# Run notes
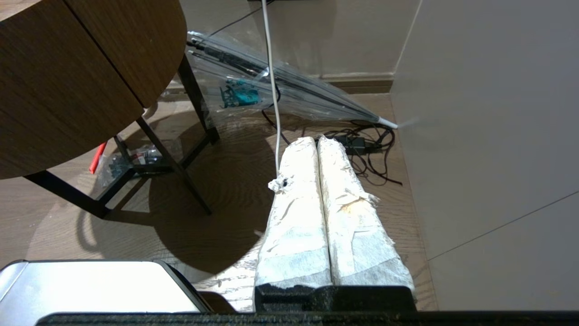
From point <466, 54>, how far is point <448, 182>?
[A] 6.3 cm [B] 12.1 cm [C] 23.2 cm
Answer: C
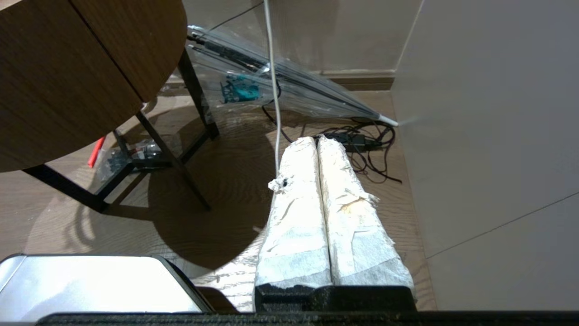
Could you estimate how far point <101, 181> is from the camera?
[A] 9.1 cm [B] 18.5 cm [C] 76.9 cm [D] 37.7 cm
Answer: C
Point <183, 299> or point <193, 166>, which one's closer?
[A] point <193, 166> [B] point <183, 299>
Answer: B
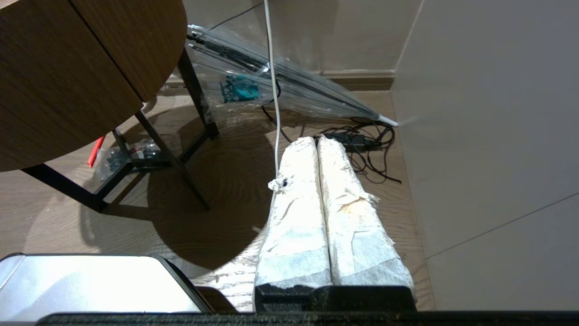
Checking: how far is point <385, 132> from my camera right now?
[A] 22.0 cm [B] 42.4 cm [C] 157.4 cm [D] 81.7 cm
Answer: D
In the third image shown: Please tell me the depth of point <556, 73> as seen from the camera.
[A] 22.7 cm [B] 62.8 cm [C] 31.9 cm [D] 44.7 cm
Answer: C
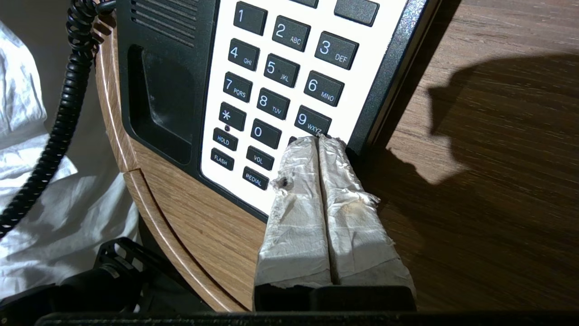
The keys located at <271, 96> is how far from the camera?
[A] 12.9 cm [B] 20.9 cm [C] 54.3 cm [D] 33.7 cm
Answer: A
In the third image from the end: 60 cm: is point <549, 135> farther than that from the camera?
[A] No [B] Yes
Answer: A
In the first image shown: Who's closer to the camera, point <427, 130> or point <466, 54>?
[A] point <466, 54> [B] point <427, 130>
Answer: A
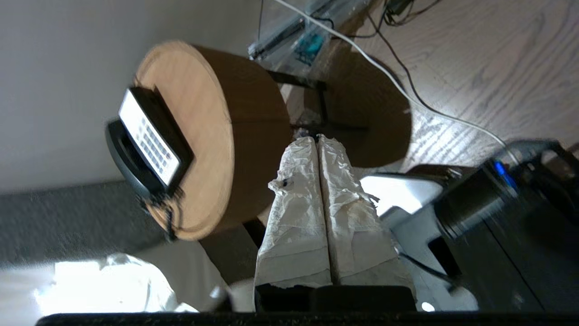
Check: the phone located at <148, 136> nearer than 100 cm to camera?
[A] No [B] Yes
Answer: B
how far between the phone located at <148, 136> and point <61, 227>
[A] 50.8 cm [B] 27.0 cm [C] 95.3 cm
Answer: A
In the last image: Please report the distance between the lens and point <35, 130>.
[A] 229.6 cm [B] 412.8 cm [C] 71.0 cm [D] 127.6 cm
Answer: C
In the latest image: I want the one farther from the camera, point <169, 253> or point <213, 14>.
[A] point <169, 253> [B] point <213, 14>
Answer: A
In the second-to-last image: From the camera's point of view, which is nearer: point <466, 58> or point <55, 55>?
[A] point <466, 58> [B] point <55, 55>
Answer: A
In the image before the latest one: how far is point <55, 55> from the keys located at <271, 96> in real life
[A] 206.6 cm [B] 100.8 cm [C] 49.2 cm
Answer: C
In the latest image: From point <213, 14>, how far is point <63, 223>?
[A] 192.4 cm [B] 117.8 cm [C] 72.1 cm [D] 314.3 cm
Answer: C
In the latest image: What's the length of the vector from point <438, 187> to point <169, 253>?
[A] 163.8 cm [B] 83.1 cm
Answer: B
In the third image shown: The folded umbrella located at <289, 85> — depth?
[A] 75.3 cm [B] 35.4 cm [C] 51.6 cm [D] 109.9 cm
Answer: A
